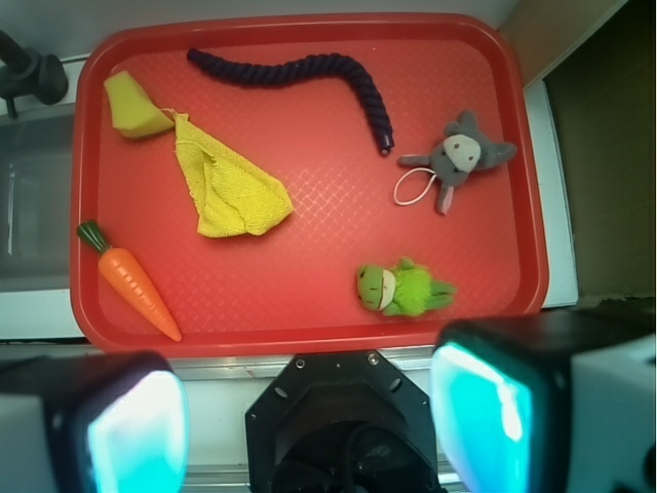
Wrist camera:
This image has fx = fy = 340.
[request] Locate a red tray and estimate the distance from the camera (mm).
[reply] 308,308, 295 millimeters
